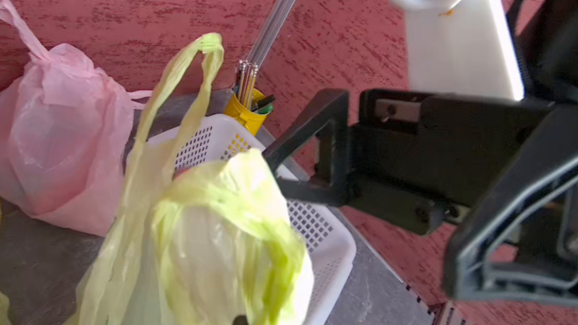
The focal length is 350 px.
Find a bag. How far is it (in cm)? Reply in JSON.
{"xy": [45, 138], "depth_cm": 44.5}
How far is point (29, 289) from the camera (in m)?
0.42
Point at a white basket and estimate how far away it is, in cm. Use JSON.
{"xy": [220, 140], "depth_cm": 69.4}
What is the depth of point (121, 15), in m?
0.60
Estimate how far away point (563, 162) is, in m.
0.11
